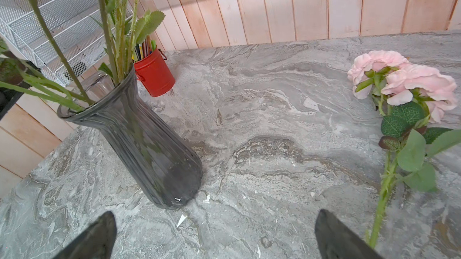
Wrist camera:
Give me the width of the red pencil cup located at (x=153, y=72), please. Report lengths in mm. 85 millimeters
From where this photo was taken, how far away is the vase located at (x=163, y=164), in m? 0.288 meters
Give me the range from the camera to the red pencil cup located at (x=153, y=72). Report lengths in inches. 22.9 inches
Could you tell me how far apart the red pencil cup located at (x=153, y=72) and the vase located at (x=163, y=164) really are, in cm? 35.5 centimeters
